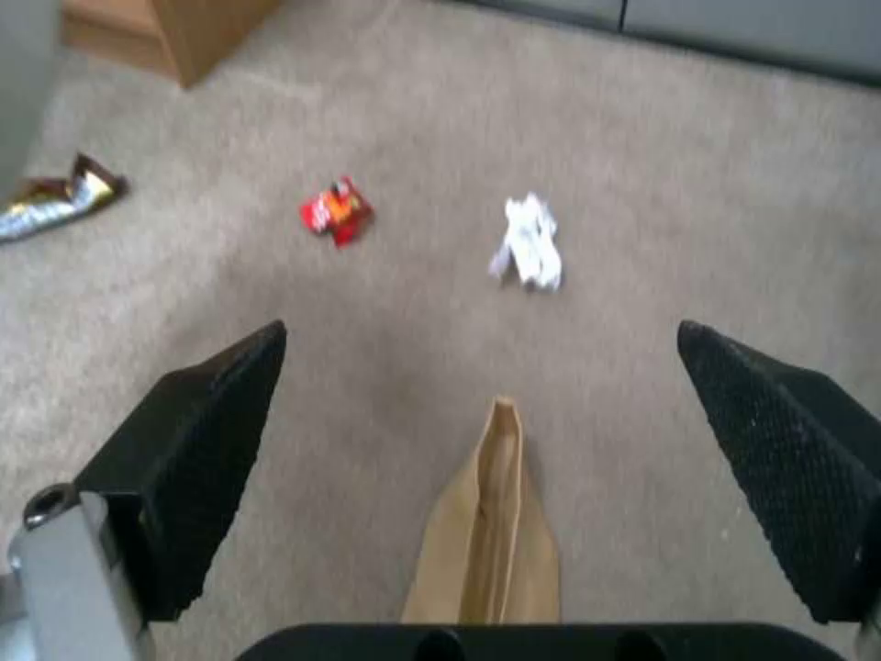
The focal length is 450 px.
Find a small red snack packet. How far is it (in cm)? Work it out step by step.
Pixel: (340, 209)
Endpoints: (320, 193), (354, 238)
Span in the image = √((354 − 320)² + (238 − 193)²) = 56 px
True span ≈ 5.9 cm
Distance = focal length × true span ÷ span in the image = 450 × 5.9 ÷ 56 = 47.4 cm
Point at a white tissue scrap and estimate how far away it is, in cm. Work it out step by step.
Pixel: (528, 241)
Endpoints: (522, 284), (542, 201)
Span in the image = √((542 − 522)² + (284 − 201)²) = 85 px
True span ≈ 9.0 cm
Distance = focal length × true span ÷ span in the image = 450 × 9.0 ÷ 85 = 47.6 cm
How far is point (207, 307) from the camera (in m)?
0.452
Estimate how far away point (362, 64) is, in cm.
65.9
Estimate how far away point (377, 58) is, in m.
0.664
